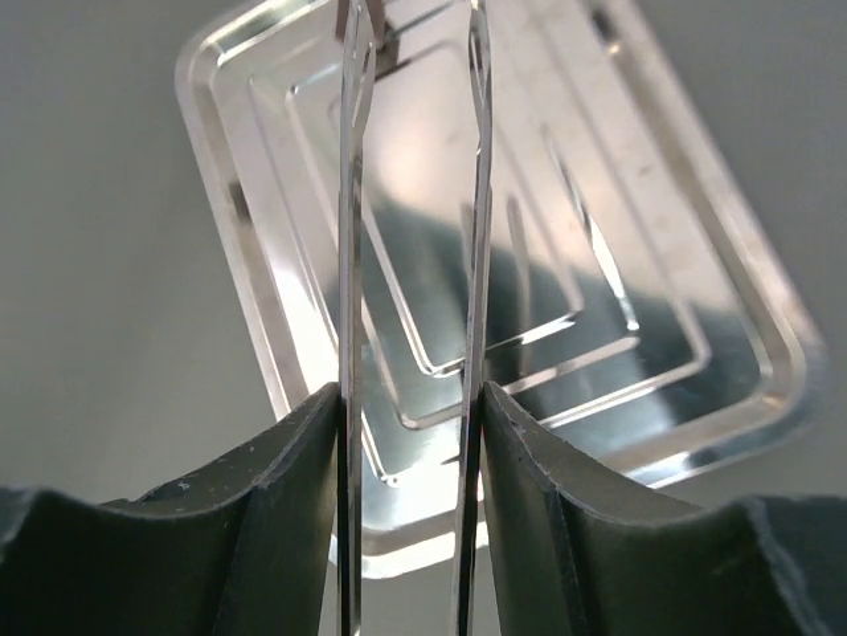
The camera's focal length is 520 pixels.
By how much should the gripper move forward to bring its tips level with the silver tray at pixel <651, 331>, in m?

0.078m

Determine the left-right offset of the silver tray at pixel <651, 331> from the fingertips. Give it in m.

0.116m right

